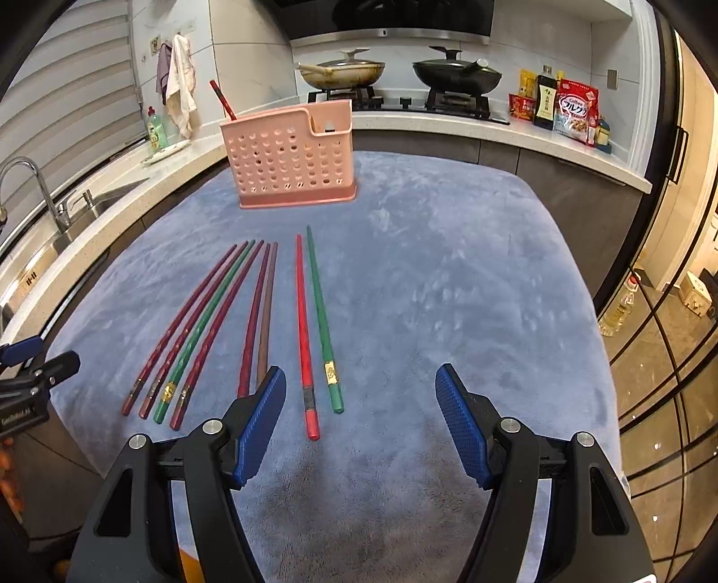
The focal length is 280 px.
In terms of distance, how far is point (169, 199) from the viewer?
1.592 ft

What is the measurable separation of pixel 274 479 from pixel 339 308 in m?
0.151

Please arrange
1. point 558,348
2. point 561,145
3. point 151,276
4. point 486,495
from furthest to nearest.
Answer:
1. point 561,145
2. point 151,276
3. point 558,348
4. point 486,495

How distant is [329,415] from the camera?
180 mm

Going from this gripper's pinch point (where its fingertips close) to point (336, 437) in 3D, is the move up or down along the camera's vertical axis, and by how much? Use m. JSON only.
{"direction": "down", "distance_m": 0.054}

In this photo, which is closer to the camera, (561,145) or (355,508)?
(355,508)

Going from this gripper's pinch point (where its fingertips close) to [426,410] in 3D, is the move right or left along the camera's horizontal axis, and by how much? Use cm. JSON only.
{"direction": "right", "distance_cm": 4.5}

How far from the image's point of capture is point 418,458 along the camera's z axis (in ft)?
0.509

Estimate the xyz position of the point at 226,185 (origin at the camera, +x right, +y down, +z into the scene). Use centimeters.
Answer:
(-27.4, -23.7, 48.6)

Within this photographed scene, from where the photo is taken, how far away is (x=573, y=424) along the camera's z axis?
0.152m

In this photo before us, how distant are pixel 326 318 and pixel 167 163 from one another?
73.6 cm

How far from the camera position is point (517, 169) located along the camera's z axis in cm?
64.2

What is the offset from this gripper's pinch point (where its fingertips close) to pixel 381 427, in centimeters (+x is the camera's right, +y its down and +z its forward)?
(1.3, 4.7, 4.3)

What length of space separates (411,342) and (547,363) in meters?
0.121

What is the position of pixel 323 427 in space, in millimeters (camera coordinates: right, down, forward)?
(-25, 85, 173)

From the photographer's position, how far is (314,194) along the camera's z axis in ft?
1.235

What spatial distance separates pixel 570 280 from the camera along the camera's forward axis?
0.833 feet

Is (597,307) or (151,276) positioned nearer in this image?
(151,276)

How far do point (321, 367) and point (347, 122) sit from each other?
1.085 ft

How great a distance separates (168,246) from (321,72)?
2.544 ft

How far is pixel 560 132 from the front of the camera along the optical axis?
0.688 metres

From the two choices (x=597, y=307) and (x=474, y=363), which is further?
(x=597, y=307)

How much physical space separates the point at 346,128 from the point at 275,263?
223mm

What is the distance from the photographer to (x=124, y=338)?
0.741 ft

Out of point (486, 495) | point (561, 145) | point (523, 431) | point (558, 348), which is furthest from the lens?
point (561, 145)

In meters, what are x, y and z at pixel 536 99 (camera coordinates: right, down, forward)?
(0.667, -0.768, 0.683)

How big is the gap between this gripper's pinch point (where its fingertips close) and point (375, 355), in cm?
8.2
